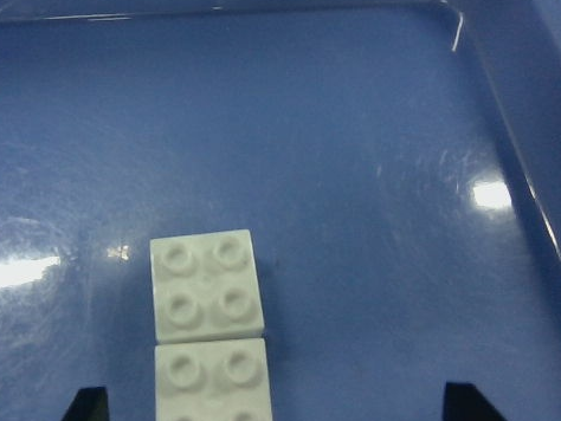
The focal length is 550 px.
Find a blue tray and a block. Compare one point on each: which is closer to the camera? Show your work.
Blue tray: at (373, 92), depth ~ 22.6 cm
Block: at (212, 383), depth ~ 15.5 cm
Compare the depths: 15.5 < 22.6
Closer: block
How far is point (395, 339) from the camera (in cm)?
18.1
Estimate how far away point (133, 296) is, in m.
0.185
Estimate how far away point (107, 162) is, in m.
0.207
